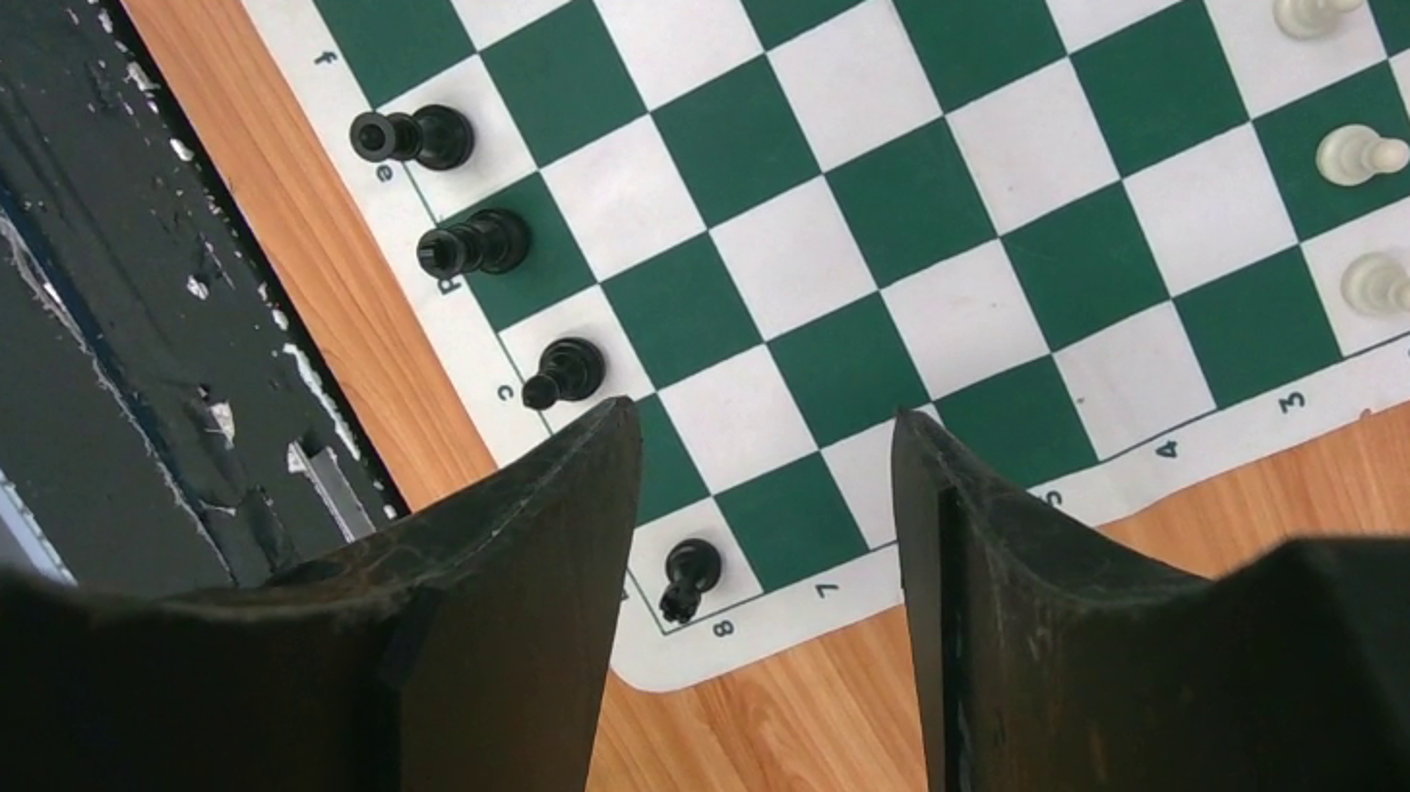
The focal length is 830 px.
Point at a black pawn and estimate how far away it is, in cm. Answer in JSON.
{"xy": [692, 560], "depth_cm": 25.6}
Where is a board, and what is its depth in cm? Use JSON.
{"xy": [903, 113], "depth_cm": 23.1}
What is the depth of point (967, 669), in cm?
7.9
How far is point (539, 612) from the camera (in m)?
0.090
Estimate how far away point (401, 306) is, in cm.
25.7
